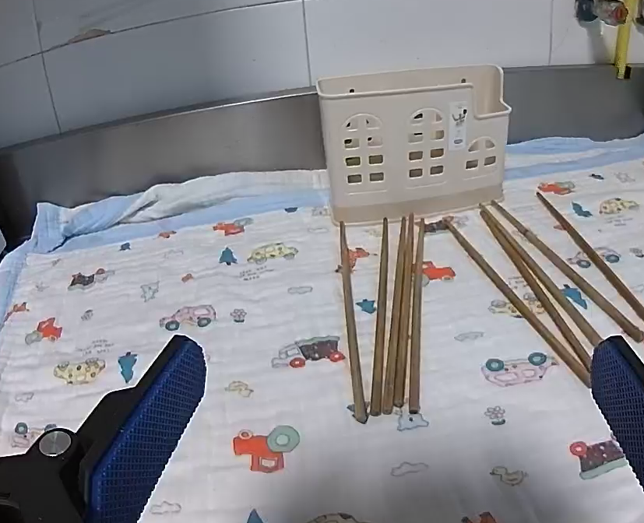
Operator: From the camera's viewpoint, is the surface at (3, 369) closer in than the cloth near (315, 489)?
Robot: no
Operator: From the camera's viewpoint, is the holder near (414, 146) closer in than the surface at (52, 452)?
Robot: no
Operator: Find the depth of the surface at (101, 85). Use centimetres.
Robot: Estimated at 51.1 cm.
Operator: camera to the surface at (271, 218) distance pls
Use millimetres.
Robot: 528 mm from the camera.
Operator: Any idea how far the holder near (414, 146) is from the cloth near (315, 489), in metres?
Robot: About 0.322 m apart.
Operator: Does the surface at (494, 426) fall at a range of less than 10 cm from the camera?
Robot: no
